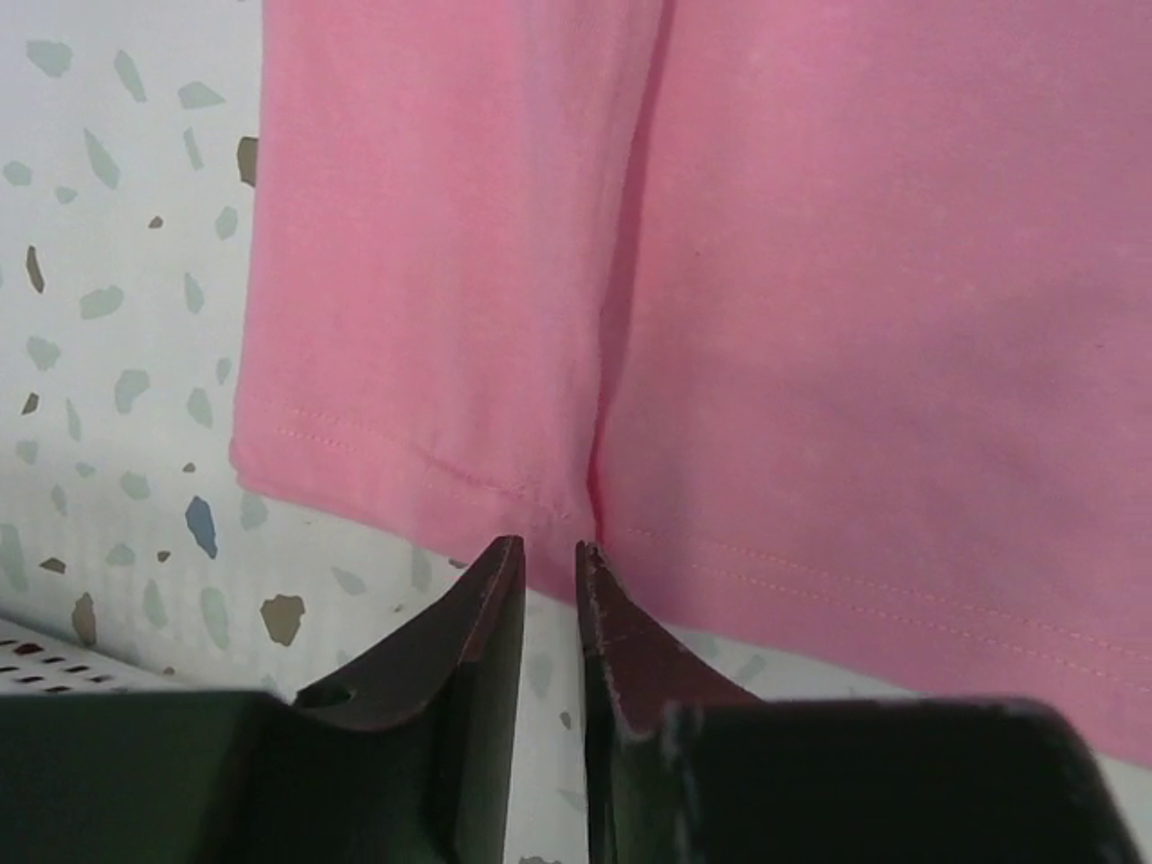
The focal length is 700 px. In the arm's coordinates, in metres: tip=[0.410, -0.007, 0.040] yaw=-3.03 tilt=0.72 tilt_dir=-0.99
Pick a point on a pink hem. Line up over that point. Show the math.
Pink hem: at (832, 602)
Where the gripper would land: (587, 520)
Error right in the image ≈ 0.057 m
Error up in the image ≈ -0.014 m
Image right, in the arm's axes = (cos(yaw), sin(yaw)) = (cos(-3.03), sin(-3.03)) = (-0.994, -0.111)
Image up, in the arm's axes = (-sin(yaw), cos(yaw)) = (0.111, -0.994)
Move = error right * image right + error up * image up = 0.057 * (-0.994, -0.111) + (-0.014) * (0.111, -0.994) = (-0.058, 0.008) m
Target = tip + move = (0.410, -0.007) + (-0.058, 0.008) = (0.352, 0.001) m
Length of the move = sqrt((-0.058)^2 + 0.008^2) = 0.059 m
Already lined up (within 0.02 m)? 0.059 >= 0.02, so no
